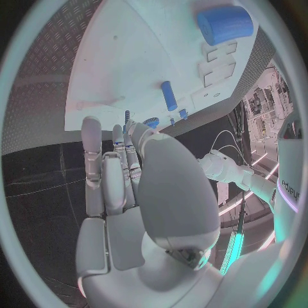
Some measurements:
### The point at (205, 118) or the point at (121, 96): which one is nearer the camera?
the point at (121, 96)

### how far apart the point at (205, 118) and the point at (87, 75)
0.591 m

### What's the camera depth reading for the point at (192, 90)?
0.173 m

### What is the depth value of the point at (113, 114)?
0.183 m

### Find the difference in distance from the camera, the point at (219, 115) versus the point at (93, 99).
0.356 m

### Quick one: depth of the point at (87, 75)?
0.076 m

